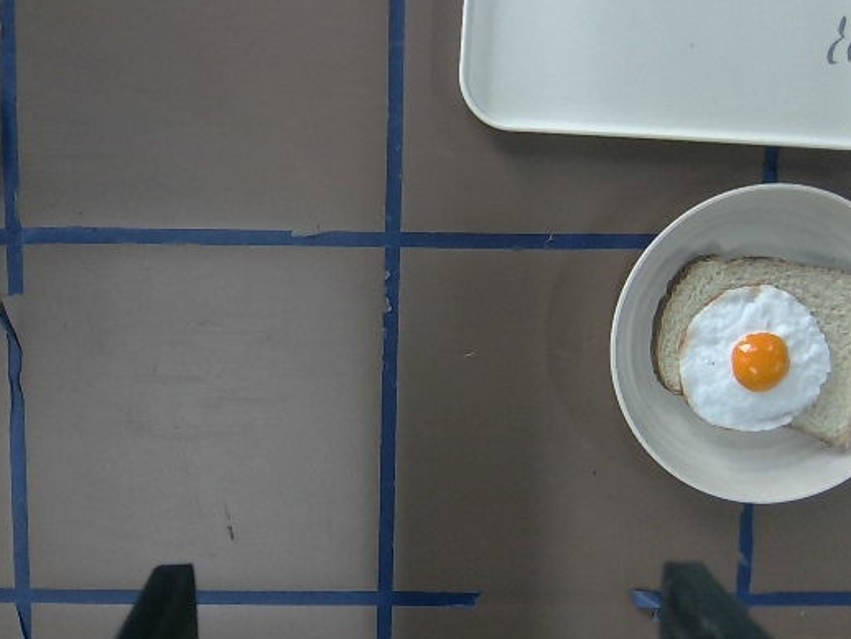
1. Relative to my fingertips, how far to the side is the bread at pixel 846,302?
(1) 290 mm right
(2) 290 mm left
1
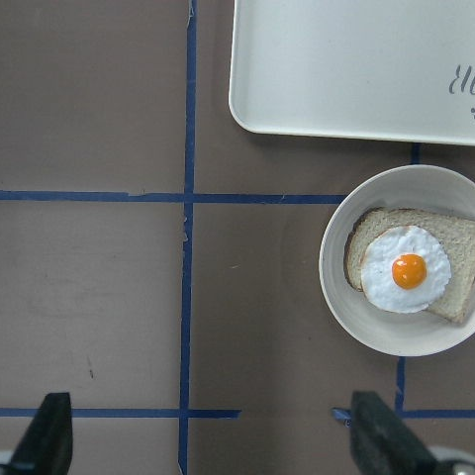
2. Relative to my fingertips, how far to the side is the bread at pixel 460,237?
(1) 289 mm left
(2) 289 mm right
2
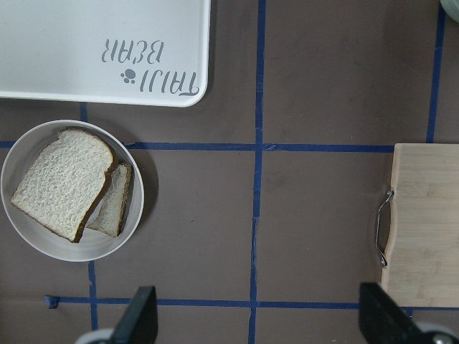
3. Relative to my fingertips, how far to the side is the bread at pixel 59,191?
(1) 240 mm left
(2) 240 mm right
1
